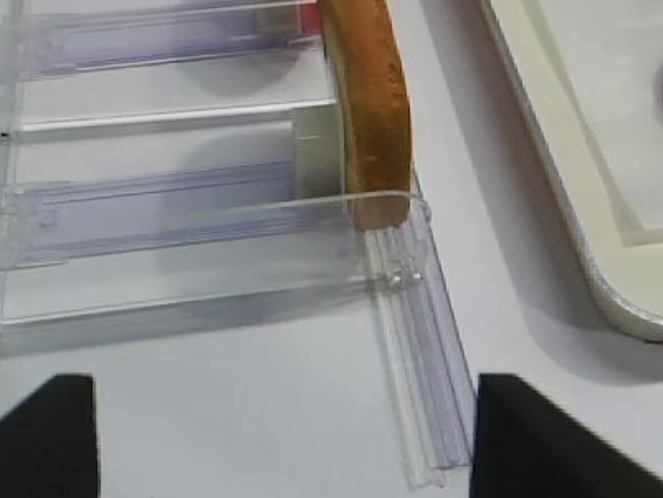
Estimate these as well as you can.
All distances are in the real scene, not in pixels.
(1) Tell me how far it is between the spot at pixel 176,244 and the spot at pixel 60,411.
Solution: Estimated: 27.5 centimeters.
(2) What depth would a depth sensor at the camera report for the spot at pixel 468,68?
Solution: About 43.5 centimeters from the camera.
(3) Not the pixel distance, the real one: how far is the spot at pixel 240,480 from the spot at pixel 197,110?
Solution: Around 19.6 centimeters, point to point.
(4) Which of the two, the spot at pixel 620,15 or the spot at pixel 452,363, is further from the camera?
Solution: I'd go with the spot at pixel 620,15.
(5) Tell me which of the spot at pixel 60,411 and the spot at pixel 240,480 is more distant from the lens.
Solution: That's the spot at pixel 240,480.
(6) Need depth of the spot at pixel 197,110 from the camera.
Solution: The camera is 41.8 centimeters from the spot at pixel 197,110.
